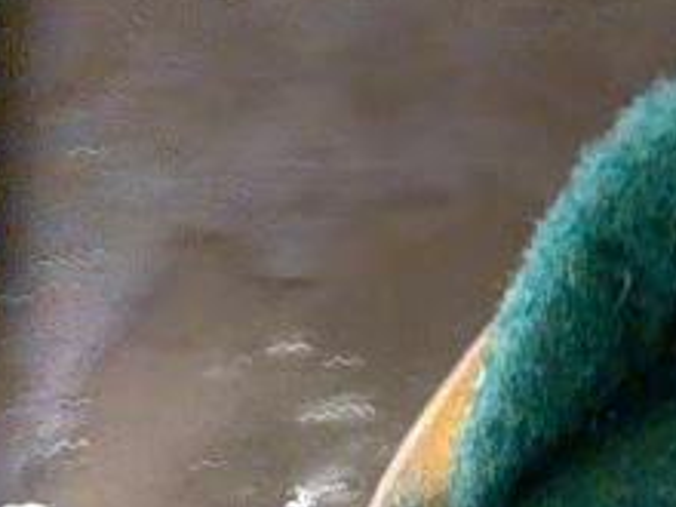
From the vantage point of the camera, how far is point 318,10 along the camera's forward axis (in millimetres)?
108

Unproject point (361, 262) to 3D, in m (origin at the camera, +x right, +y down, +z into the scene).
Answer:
(0.003, 0.001, 0.114)

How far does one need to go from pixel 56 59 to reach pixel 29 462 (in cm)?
4.8

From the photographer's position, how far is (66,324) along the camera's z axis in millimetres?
123

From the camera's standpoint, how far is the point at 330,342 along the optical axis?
0.117 meters

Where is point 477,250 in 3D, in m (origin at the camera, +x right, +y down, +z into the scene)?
(0.016, 0.000, 0.110)

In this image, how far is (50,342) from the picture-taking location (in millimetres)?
124

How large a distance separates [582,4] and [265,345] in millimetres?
52

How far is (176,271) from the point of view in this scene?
11.9 cm

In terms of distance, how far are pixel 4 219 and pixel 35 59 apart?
0.019 metres

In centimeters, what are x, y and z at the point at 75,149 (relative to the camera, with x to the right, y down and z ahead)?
(-2.9, -1.2, 11.7)

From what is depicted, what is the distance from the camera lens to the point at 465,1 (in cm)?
10.4

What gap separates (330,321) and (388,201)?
0.016 m

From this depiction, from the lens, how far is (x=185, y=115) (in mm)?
114

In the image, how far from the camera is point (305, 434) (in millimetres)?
120

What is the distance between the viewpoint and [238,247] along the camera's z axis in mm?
116
